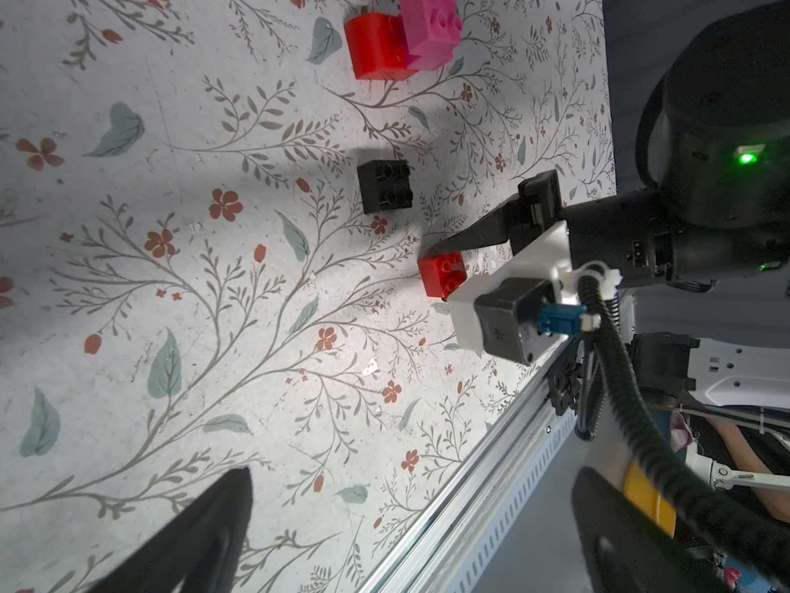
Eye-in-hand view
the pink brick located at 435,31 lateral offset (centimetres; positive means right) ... +2
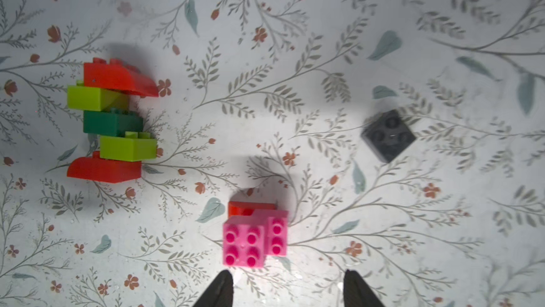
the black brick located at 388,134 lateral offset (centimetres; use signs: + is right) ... +8
